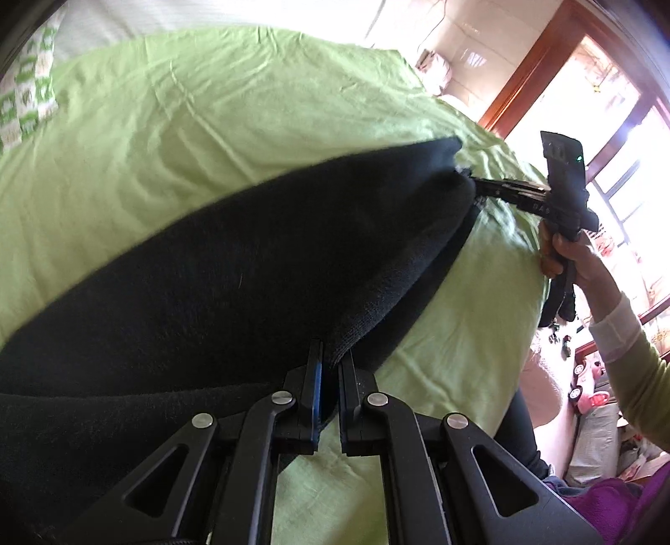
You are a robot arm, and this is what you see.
Question: How far back from the lens is the point at (440, 427)?
Answer: 6.5 cm

Question: Seen from the camera, which is farther off, the green bed sheet at pixel (201, 126) or the point at (352, 459)?
Answer: The green bed sheet at pixel (201, 126)

Question: please estimate depth for the point at (127, 304)
Answer: 11.8 cm

Question: What margin of depth does the point at (224, 121) have over the point at (322, 175)?
Answer: 3.1 cm

Question: How far from the camera would you say the point at (501, 184) is?
Answer: 23.5 cm

